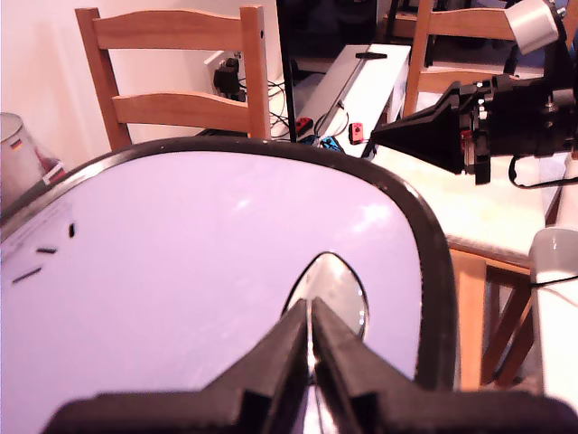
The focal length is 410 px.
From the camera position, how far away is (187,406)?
56 mm

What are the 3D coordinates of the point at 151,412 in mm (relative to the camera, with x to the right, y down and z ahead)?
(-19, 27, 55)

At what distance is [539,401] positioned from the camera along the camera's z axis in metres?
0.055

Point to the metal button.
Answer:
(333, 287)

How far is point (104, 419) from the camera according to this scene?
0.055 m

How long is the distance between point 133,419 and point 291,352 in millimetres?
46

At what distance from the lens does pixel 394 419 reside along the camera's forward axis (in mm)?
53

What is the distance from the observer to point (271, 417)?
0.074 metres

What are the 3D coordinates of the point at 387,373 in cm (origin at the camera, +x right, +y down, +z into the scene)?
(2.0, 3.3, 8.4)

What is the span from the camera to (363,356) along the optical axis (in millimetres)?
91

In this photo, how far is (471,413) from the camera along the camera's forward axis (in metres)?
0.053

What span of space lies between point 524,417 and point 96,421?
56 millimetres

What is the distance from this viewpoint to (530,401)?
0.179 feet
